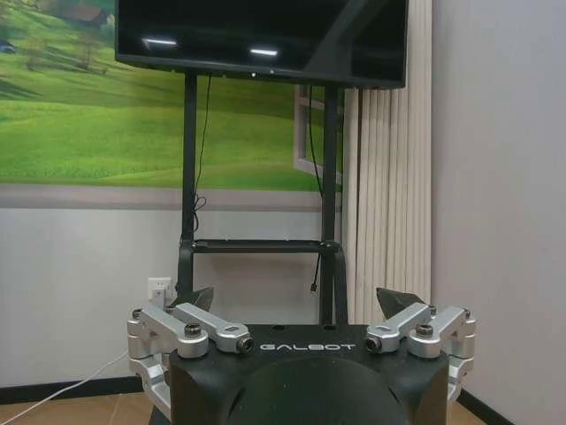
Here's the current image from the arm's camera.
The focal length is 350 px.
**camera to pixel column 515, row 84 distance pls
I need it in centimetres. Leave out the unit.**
108.1

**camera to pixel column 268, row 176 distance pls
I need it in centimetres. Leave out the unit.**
139.4

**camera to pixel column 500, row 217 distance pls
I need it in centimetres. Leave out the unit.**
113.1

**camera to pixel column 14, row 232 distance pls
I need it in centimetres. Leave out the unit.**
119.3

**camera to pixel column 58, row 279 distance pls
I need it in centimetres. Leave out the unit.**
123.2

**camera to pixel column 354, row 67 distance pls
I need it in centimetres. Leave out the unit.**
118.4

